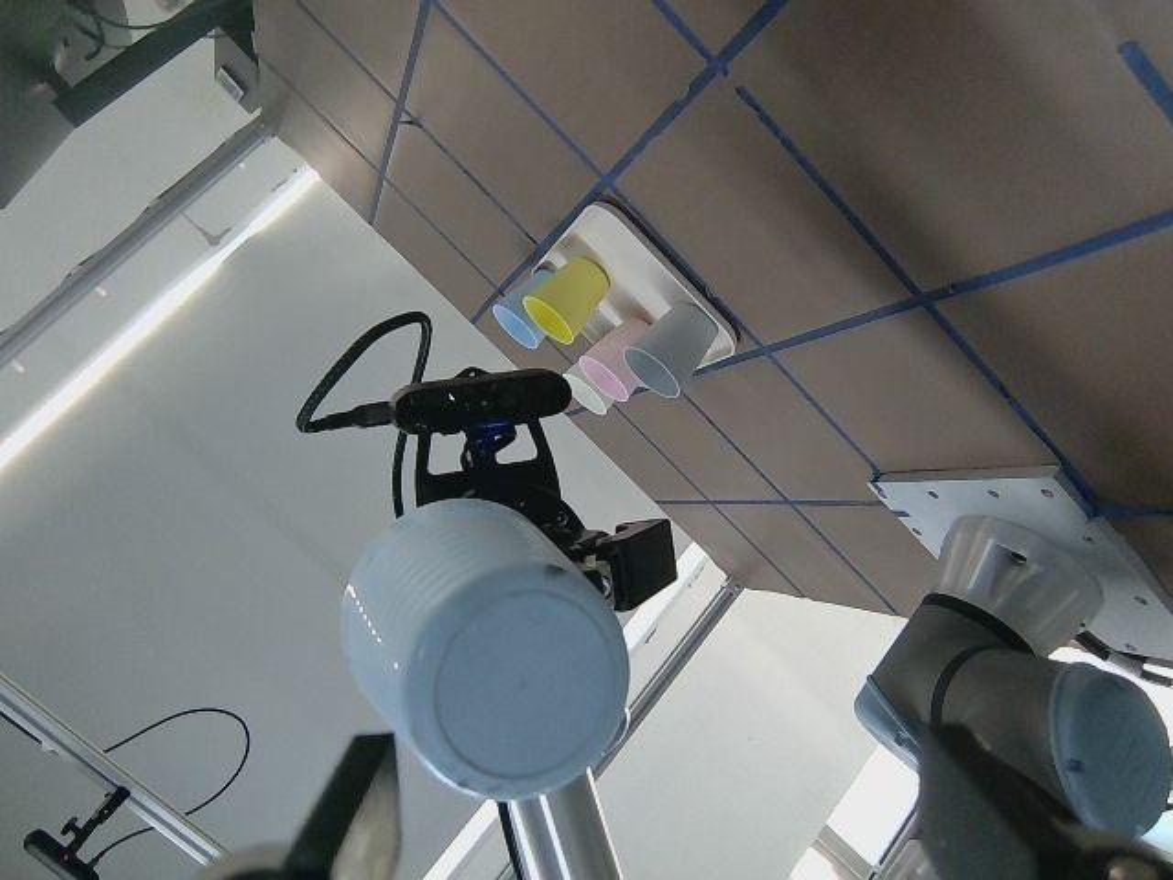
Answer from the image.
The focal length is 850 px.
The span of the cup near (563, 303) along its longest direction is 0.10 m.
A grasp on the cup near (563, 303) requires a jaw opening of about 0.06 m.
